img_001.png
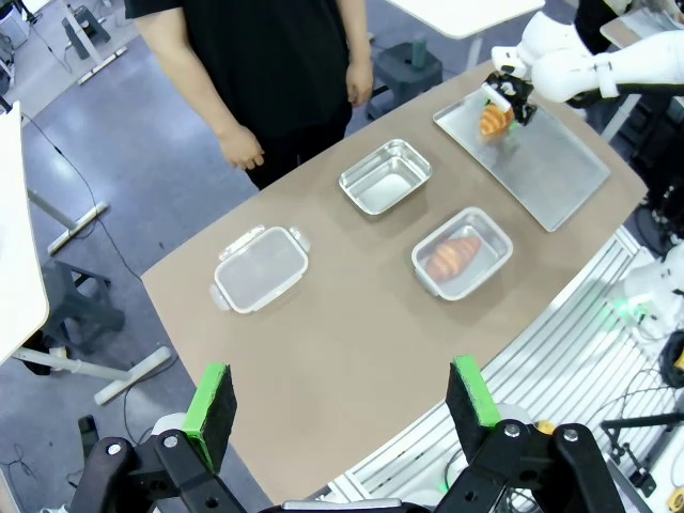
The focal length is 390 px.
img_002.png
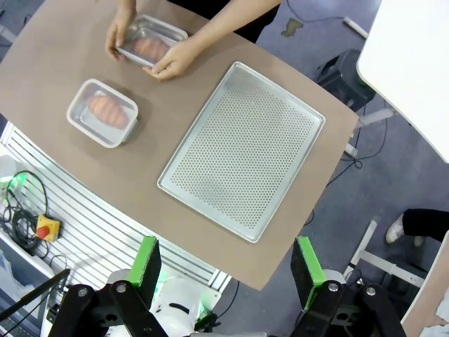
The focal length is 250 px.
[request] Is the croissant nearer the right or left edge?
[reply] left
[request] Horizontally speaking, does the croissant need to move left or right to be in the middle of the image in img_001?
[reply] left
